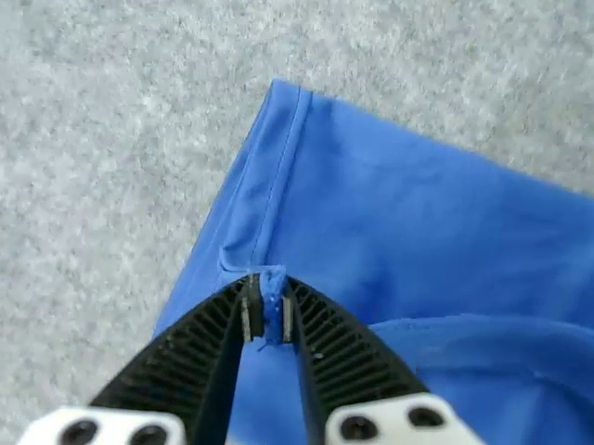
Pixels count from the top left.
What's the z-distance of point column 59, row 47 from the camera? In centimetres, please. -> 19.7
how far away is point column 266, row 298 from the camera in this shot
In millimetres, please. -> 124
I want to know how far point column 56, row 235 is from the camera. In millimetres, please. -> 199
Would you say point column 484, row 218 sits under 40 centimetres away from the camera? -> yes
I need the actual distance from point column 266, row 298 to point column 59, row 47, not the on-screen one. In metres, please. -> 0.160
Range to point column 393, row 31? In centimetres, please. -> 19.2
